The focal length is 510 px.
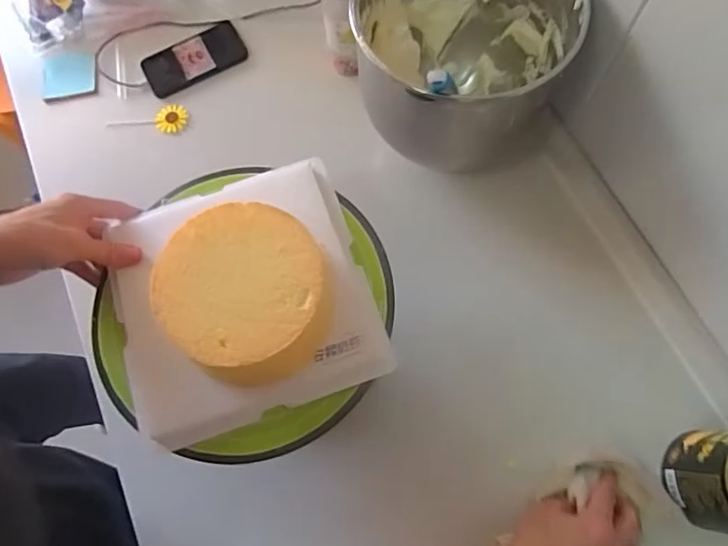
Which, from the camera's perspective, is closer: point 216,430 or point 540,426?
point 216,430

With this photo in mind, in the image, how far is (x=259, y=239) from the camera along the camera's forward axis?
429 millimetres

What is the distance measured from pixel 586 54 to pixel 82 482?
2.383 ft

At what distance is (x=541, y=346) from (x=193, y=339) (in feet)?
1.59

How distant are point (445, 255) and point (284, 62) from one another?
36.1 centimetres

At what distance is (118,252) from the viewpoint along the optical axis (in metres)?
0.48

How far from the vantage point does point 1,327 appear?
1.53 metres

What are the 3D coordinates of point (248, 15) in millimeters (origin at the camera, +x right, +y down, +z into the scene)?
(-175, -389, 775)

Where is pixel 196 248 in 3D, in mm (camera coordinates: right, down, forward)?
(-141, -20, 431)

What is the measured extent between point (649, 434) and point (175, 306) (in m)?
0.57

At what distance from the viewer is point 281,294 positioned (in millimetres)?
414

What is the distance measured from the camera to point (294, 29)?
0.77 metres

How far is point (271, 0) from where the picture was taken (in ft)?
2.54

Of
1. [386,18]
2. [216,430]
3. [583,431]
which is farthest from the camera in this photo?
[583,431]

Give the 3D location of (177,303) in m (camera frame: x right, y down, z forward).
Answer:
(-0.151, 0.025, 0.416)

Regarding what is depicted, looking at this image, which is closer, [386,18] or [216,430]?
[216,430]

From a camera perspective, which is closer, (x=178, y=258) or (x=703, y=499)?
(x=178, y=258)

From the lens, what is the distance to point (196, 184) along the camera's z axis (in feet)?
1.79

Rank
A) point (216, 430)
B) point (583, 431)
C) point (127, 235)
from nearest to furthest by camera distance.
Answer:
point (216, 430)
point (127, 235)
point (583, 431)

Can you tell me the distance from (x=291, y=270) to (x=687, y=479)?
43.6 cm

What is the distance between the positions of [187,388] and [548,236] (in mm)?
494

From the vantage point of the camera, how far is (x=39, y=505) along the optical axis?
468 mm

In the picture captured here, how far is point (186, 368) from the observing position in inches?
19.07
